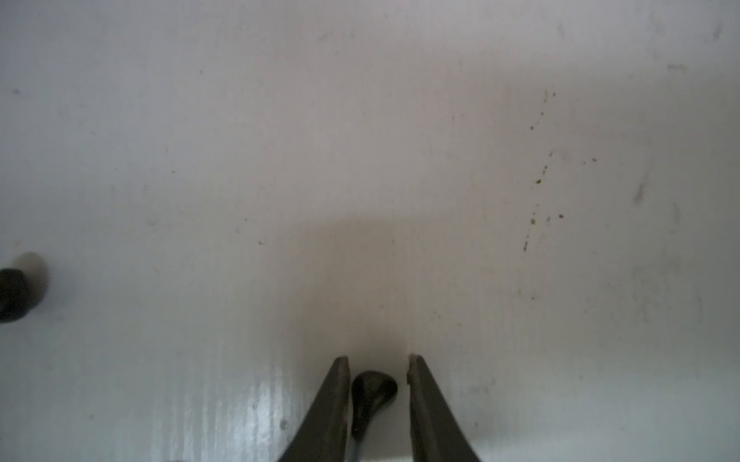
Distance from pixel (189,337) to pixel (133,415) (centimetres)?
2.9 centimetres
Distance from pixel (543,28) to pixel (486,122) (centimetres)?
4.8 centimetres
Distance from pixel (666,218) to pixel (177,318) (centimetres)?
19.9 centimetres
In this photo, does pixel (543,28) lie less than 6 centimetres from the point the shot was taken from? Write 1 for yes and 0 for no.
0
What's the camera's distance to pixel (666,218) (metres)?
0.112 metres
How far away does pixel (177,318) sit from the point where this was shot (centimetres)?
9.1 centimetres
